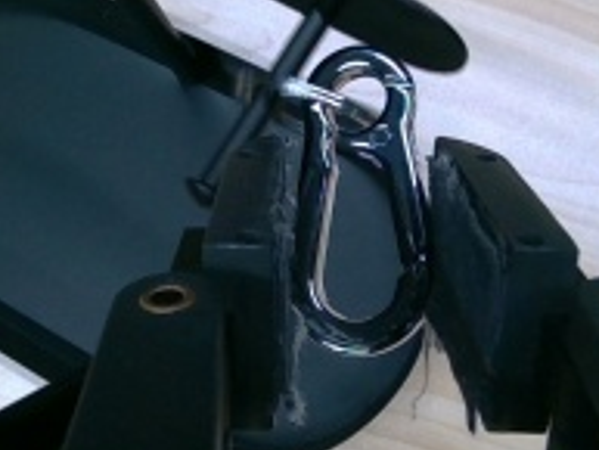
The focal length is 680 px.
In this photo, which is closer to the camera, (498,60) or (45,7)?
(498,60)

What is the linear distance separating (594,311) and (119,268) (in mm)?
265

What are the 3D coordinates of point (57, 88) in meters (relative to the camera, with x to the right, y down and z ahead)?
(-0.118, -0.067, 0.326)

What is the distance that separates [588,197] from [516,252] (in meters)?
0.24

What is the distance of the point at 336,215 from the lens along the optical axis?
30.0 centimetres

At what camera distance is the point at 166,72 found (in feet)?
1.04

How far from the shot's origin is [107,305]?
308 millimetres

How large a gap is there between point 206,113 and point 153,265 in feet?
0.24

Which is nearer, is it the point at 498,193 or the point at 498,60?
the point at 498,193

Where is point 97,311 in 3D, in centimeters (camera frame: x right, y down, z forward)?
(-9.0, 3.8, 30.8)

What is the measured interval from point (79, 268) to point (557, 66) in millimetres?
236

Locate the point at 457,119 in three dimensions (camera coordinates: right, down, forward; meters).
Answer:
(0.072, -0.048, 0.302)

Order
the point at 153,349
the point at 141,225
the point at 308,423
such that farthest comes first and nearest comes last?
the point at 141,225 → the point at 308,423 → the point at 153,349

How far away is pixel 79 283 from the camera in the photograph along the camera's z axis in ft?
1.02

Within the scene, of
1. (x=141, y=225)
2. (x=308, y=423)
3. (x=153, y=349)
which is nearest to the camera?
(x=153, y=349)

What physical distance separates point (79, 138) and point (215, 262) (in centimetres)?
26.7

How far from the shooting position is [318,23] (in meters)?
0.10

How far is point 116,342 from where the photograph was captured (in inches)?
2.63

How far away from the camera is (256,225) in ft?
0.26

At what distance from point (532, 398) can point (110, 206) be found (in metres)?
0.26

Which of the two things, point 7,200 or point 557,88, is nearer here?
point 557,88

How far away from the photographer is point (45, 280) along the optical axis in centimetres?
31.2

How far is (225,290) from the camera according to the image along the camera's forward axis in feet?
0.25
